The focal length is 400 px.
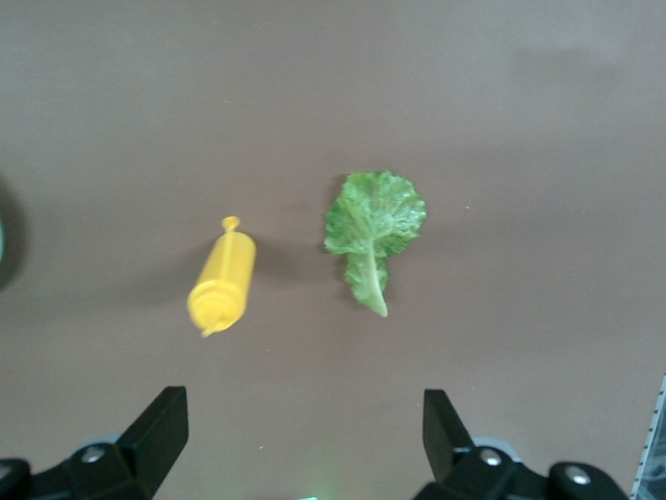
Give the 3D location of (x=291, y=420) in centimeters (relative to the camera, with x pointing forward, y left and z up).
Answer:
(58.5, 6.4, -24.6)

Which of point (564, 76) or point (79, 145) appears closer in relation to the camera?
point (79, 145)

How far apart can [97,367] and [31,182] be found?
0.791ft

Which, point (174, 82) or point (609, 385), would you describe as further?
point (609, 385)

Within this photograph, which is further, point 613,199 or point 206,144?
point 613,199

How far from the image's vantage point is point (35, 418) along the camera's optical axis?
0.533 m

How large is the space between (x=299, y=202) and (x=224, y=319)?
0.179 meters

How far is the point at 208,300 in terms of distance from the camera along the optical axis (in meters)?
0.338

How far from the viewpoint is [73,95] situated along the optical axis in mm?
404

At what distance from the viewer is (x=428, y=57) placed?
431mm

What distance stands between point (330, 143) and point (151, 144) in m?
0.193

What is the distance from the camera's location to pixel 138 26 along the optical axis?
1.278ft

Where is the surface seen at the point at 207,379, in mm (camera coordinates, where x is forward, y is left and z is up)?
(544, 173, -173)

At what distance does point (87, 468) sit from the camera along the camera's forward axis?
100mm

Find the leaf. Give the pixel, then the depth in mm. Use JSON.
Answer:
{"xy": [373, 223], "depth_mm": 466}

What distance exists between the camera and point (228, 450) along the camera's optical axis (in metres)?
0.592

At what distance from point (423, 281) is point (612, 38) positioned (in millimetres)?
349

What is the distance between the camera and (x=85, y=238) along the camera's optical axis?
45.6 centimetres
